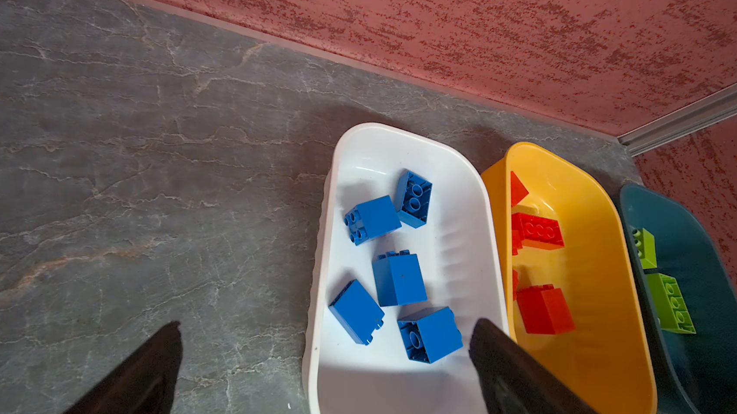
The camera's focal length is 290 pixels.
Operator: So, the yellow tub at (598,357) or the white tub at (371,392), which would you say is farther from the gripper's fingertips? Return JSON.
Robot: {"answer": "yellow tub"}
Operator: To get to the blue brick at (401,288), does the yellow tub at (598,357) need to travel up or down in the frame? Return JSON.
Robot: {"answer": "up"}
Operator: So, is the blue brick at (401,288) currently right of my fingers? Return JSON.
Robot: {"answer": true}
